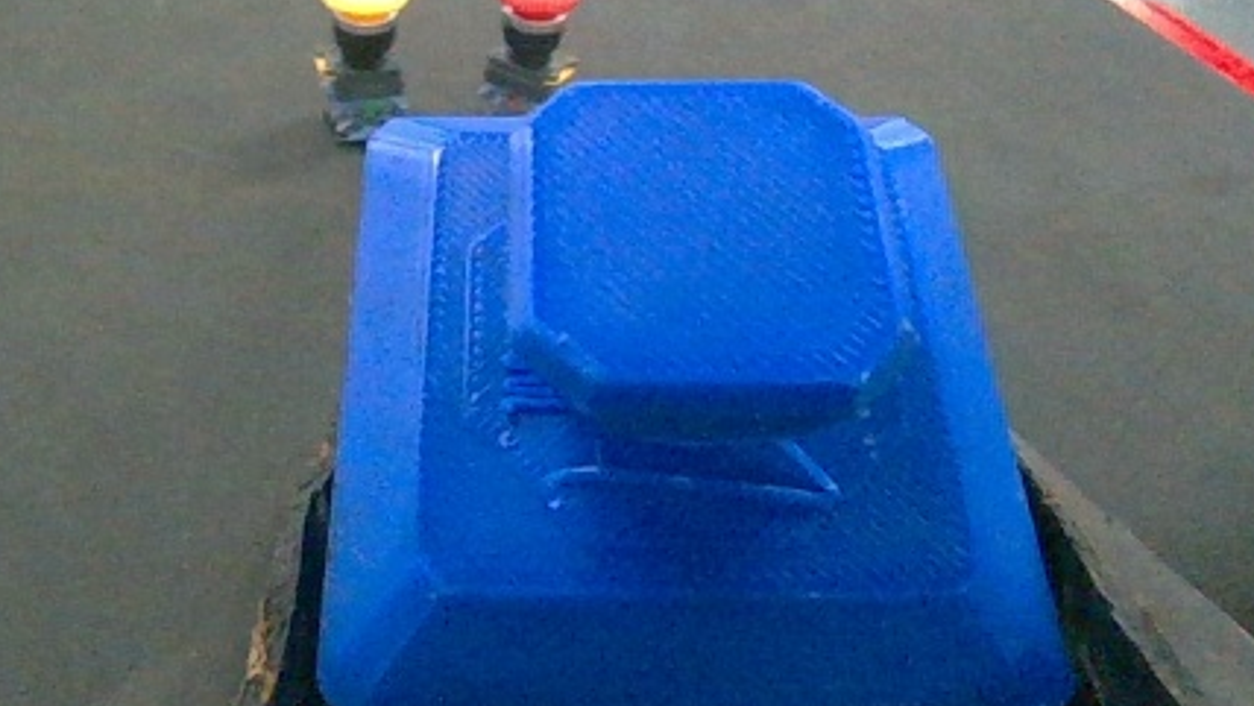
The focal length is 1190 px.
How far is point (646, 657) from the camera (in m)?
0.067
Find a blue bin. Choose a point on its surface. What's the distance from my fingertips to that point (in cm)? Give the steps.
Where the fingertips would meet: pixel (626, 450), depth ≈ 10.0 cm
Blue bin: pixel (687, 563), depth ≈ 6.6 cm
Forward = object depth - fingertip depth = 6.6 - 10.0 = -3.4 cm
Right of the fingertips ≈ 0.0 cm
Down from the fingertips ≈ -0.1 cm
Distance = √(forward² + right² + down²) = √((-3.4)² + 0.0² + (-0.1)²) = 3.4 cm
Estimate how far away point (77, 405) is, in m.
0.429
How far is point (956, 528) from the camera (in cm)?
7.0
